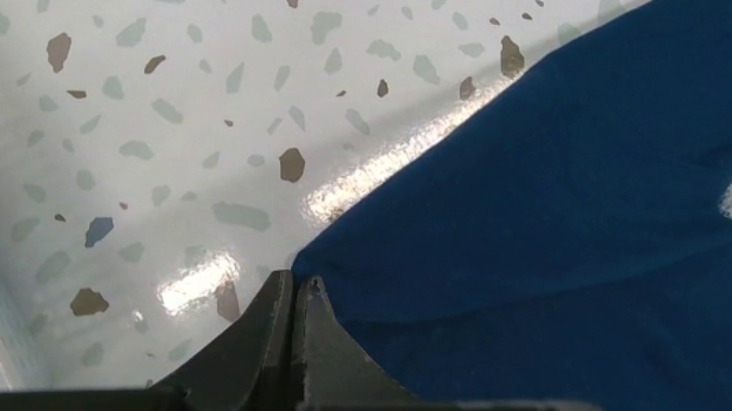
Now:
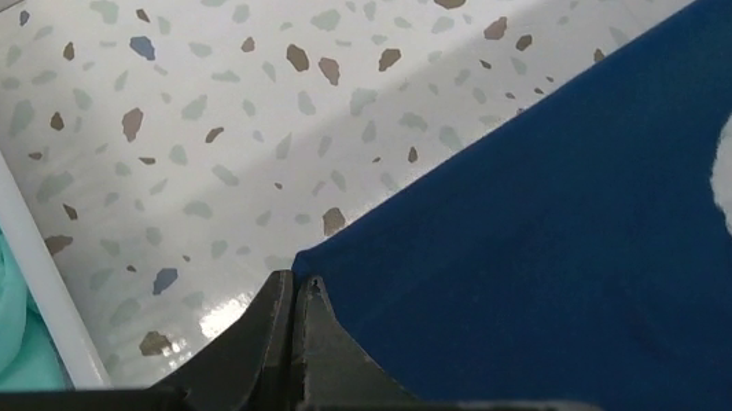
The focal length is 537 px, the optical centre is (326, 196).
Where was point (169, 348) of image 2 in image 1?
[105, 307]
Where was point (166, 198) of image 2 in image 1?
[99, 137]
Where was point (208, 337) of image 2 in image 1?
[151, 296]
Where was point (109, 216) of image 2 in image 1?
[33, 158]
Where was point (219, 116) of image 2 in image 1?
[160, 42]
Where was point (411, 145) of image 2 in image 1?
[381, 76]
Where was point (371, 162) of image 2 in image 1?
[335, 97]
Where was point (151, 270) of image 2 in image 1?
[83, 219]
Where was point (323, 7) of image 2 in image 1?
out of view
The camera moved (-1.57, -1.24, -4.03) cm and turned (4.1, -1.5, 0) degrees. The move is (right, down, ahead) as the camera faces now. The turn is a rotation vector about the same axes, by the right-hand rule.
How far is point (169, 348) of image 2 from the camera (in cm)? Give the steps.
Match in image 1: (105, 307)
Lens distortion: small
Corrected for the turn = (105, 307) rotated by (-4.1, 1.5, 0) degrees = (118, 346)
Disparity in x = 118 − 169 = -51 px
Pixels from centre = 118 − 326 = -208 px
Depth = (focal length × move right − pixels from centre × move ahead) / disparity = (537 × (-1.57) − (-208) × (-4.03)) / (-51) = (-843.09 − 838.24) / (-51) = -1681.33 / (-51) = 33.0 cm
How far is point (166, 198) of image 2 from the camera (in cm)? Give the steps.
Match in image 1: (99, 137)
Lens distortion: small
Corrected for the turn = (99, 137) rotated by (-4.1, 1.5, 0) degrees = (117, 176)
Disparity in x = 117 − 166 = -49 px
Pixels from centre = 117 − 326 = -209 px
Depth = (focal length × move right − pixels from centre × move ahead) / disparity = (537 × (-1.57) − (-209) × (-4.03)) / (-49) = (-843.09 − 842.27) / (-49) = -1685.36 / (-49) = 34.4 cm
